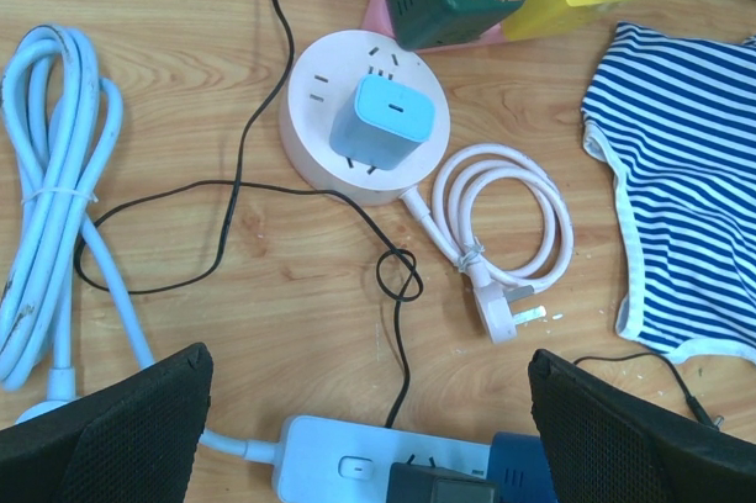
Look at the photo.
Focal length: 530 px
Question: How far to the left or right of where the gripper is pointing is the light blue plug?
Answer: Right by 0.005 meters.

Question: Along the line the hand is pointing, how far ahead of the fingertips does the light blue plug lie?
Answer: 0.149 meters.

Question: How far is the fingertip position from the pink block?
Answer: 0.254 meters.

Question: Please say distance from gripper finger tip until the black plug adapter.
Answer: 0.116 meters.

